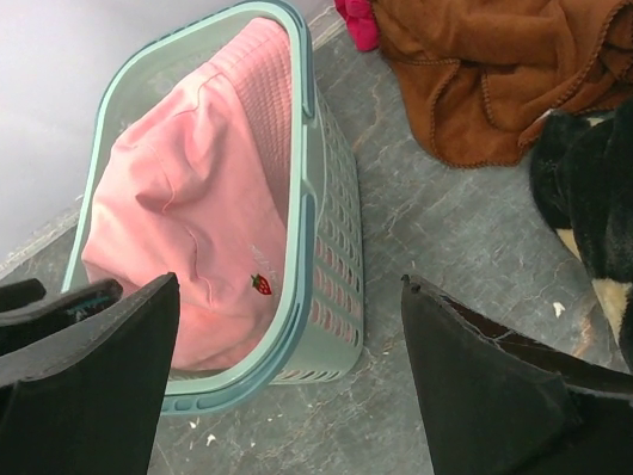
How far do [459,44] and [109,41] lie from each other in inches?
13.35

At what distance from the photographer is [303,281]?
0.245 meters

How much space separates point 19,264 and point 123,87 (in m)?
0.408

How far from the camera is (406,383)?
0.370 m

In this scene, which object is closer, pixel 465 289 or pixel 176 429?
pixel 465 289

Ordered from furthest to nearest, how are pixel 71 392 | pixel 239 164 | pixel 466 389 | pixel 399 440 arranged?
pixel 399 440, pixel 239 164, pixel 466 389, pixel 71 392

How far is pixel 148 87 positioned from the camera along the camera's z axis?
406mm

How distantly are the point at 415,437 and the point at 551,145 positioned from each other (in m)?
0.245

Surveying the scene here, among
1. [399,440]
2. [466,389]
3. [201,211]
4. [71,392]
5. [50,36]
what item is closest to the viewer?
[71,392]

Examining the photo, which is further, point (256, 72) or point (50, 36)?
point (50, 36)

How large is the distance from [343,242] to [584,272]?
0.579 ft

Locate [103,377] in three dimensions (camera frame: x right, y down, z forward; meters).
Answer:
(-0.042, 0.027, 0.089)

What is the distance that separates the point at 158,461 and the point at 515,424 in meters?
0.448

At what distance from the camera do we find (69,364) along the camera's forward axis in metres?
0.078

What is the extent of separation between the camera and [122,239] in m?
0.278

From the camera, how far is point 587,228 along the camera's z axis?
0.971ft

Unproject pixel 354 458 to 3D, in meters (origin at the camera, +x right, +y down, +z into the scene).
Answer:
(0.029, 0.174, 0.366)

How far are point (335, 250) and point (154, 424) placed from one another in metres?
0.215

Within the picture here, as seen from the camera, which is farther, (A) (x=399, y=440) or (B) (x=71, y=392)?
(A) (x=399, y=440)

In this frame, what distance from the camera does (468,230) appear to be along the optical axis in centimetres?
39.4

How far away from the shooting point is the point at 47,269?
0.622 m

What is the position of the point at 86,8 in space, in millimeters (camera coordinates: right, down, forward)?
(-219, -218, 430)

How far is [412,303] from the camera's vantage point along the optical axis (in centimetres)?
14.0
